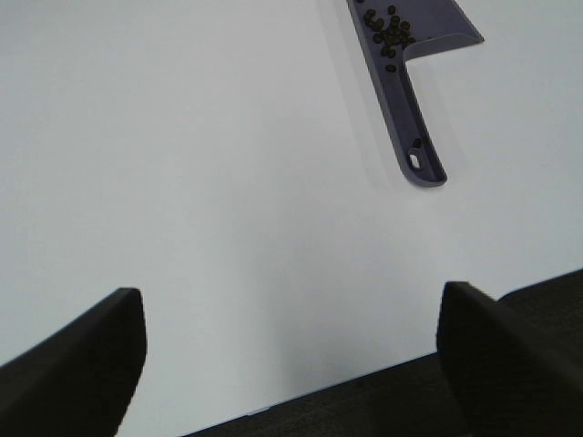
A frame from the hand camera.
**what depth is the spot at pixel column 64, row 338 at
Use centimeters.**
about 9.0 centimeters

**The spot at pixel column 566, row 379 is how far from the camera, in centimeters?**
about 7.4 centimeters

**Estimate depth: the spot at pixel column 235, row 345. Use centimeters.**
about 35.5 centimeters

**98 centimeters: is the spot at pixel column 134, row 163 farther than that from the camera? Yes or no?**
no

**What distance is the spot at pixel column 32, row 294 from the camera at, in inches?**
about 15.3 inches

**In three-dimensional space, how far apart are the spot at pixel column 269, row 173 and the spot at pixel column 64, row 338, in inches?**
about 12.7 inches

